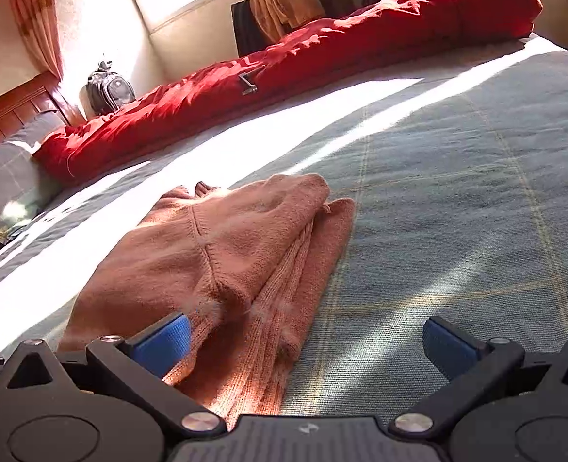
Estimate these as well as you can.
### Could you check which is nearer to the camera, the surface at (8, 209) or the surface at (362, 20)?
[1] the surface at (8, 209)
[2] the surface at (362, 20)
[2] the surface at (362, 20)

### Find the difference in distance from the camera, the surface at (105, 156) versus the surface at (192, 386).
[1] 51.9 cm
[2] 287.7 cm
[3] 162.6 cm
[4] 91.9 cm
[4] 91.9 cm

### Identify whichever of the surface at (73, 342) and the surface at (119, 69) lies farther from the camera.
[1] the surface at (119, 69)
[2] the surface at (73, 342)
[1] the surface at (119, 69)

